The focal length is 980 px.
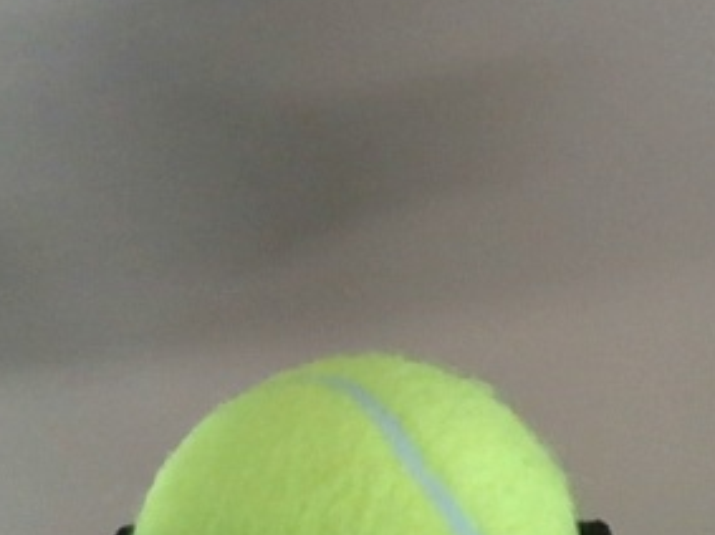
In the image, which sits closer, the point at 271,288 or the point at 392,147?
the point at 392,147

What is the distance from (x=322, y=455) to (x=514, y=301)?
0.214 metres

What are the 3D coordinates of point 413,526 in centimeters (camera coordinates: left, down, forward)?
(-0.7, 3.1, 11.9)

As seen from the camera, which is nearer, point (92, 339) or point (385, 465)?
point (385, 465)

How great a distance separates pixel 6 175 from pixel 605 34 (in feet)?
0.658

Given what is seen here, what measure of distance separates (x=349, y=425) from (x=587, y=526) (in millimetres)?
47

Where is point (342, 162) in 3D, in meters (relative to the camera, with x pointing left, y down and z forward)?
(0.004, -0.033, 0.306)

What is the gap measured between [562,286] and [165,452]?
18.4 cm

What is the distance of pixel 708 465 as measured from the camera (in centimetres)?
36.3

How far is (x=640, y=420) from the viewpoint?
0.354m

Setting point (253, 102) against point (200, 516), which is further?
point (253, 102)

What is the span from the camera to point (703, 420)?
0.349 metres

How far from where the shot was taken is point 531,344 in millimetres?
340

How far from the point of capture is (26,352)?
1.265ft

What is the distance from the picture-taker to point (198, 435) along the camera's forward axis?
0.134 m

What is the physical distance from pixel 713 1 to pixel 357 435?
183 millimetres

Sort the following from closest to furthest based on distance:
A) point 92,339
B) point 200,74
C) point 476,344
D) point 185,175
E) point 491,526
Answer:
1. point 491,526
2. point 200,74
3. point 185,175
4. point 476,344
5. point 92,339

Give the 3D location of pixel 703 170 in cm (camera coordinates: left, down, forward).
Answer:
(-10.4, -2.9, 28.5)

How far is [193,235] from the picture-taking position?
0.335 metres

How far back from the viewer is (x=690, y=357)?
1.087 ft

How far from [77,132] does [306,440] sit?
0.715 ft

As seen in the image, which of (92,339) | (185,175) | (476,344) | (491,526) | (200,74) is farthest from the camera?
(92,339)

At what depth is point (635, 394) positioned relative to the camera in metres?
0.347
